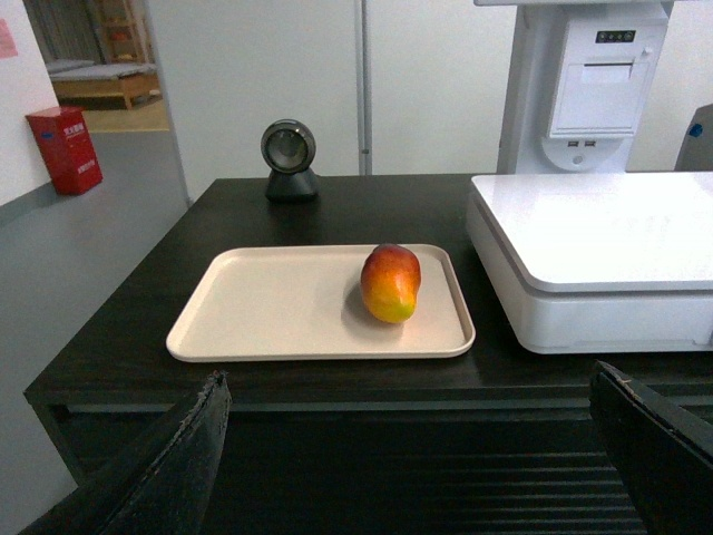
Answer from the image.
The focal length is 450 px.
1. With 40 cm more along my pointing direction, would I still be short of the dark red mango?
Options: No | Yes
No
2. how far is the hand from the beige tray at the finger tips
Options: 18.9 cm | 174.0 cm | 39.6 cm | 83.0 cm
39.6 cm
